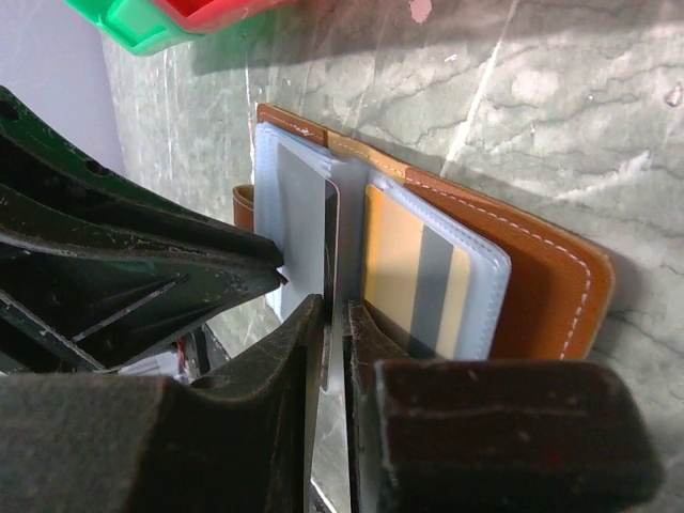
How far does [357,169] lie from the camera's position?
0.438ft

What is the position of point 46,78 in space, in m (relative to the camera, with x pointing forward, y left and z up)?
(0.559, 0.408, 0.235)

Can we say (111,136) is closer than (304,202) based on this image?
No

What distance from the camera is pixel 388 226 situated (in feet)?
0.41

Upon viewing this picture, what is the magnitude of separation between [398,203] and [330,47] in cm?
6.3

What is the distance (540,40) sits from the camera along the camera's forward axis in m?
0.08

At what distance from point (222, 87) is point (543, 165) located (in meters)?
0.19

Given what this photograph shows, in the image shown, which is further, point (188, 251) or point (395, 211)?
point (188, 251)

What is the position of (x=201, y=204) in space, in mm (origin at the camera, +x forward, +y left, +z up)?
(312, 111, 36)

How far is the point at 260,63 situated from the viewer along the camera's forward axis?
0.19m

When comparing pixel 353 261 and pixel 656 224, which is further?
pixel 353 261

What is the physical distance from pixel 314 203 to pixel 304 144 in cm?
2.3

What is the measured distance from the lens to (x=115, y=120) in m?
0.61

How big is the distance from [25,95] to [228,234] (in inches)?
22.59

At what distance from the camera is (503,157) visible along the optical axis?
0.10 metres

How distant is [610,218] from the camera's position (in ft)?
0.26

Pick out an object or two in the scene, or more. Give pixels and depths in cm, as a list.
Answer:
- grey card [305,214]: 15.8 cm
- brown card holder [555,289]: 8.6 cm

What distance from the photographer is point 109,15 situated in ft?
0.73
